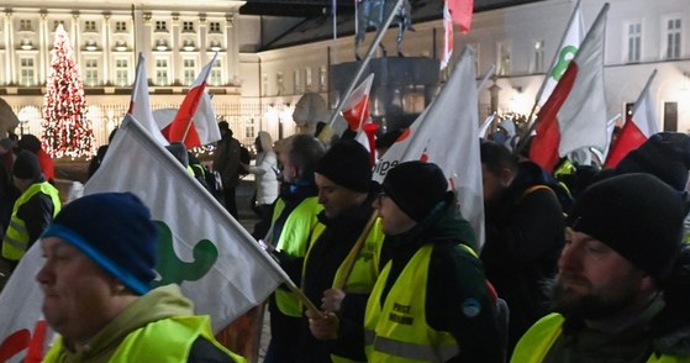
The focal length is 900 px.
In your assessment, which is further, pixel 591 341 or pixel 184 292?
pixel 184 292

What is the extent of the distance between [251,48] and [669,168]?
2839 inches

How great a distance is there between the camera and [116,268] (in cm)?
202

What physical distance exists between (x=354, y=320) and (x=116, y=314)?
7.13 ft

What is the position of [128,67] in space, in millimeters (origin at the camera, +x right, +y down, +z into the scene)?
(-17286, -9117, 70906)

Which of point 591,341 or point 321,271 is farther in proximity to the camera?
point 321,271

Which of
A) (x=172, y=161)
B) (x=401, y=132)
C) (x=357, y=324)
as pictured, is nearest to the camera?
(x=172, y=161)

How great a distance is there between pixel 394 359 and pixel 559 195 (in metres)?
3.68

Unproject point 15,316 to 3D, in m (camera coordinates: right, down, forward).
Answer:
(-1.08, 0.44, 2.90)

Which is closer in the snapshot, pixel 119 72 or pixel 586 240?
pixel 586 240

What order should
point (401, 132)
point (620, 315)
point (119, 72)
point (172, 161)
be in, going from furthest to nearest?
point (119, 72) → point (401, 132) → point (172, 161) → point (620, 315)

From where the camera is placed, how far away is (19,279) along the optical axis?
2.92 meters

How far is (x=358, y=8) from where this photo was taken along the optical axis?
38906 mm

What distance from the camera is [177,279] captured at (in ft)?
10.3

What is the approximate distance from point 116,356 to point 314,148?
417 cm

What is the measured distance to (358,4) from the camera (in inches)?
1497

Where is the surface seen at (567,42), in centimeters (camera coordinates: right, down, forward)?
(221, -139, 918)

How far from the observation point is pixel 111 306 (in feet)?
6.69

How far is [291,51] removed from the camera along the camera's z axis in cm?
6652

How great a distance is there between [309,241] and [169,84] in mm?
68289

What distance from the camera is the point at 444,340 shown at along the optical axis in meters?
3.46

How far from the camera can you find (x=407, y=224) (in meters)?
3.70

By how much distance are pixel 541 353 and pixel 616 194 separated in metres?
0.45
